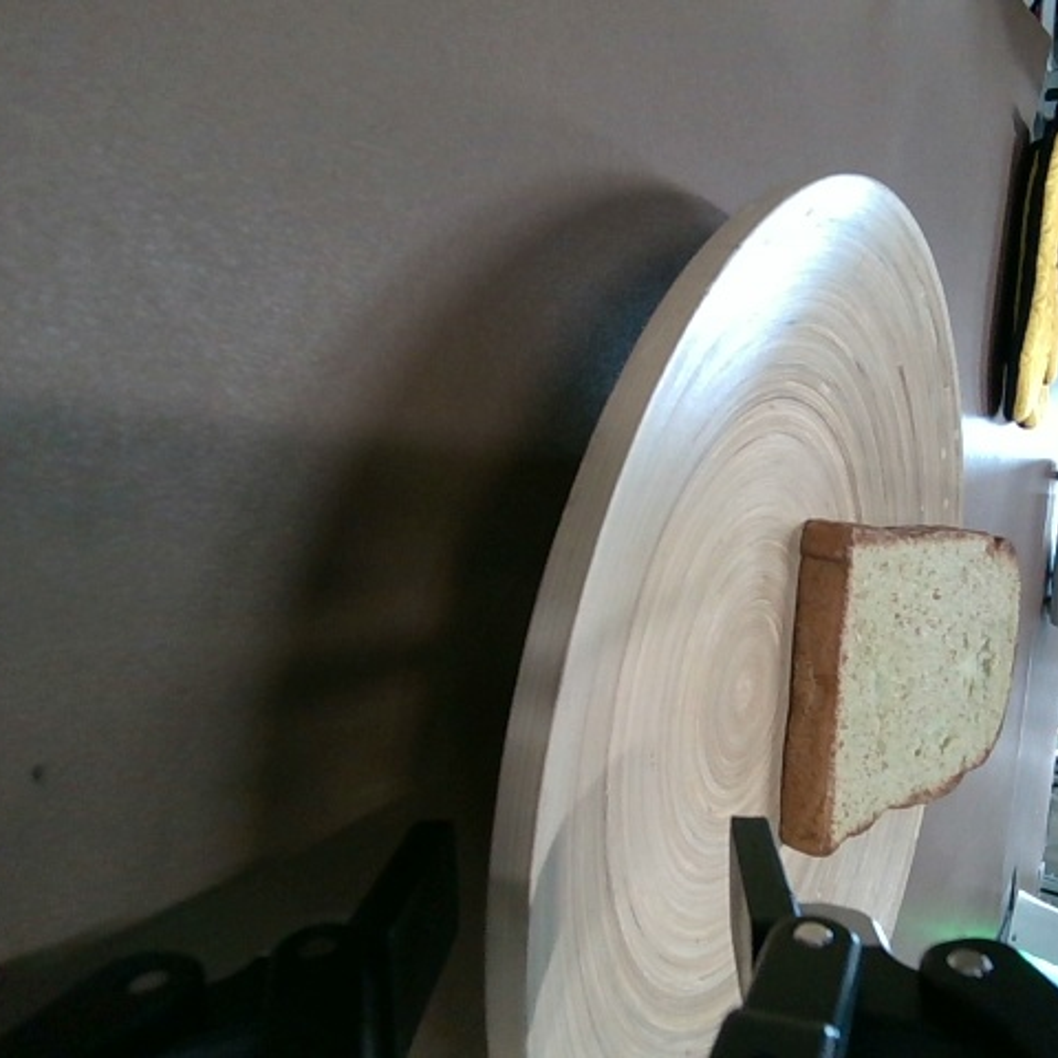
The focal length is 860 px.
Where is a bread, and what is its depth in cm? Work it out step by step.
Pixel: (907, 679)
Edge pixels: (891, 809), (914, 528)
Apparent size = √((914 - 891)² + (809 - 528)²) = 282 px
Real size ≈ 10.6 cm
Depth = focal length × real size / apparent size = 860 × 10.6 / 282 = 32.3 cm
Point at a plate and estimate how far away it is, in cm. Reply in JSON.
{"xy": [686, 728], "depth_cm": 23.4}
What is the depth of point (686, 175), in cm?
22.7
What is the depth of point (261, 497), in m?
0.13
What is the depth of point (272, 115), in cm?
12.3
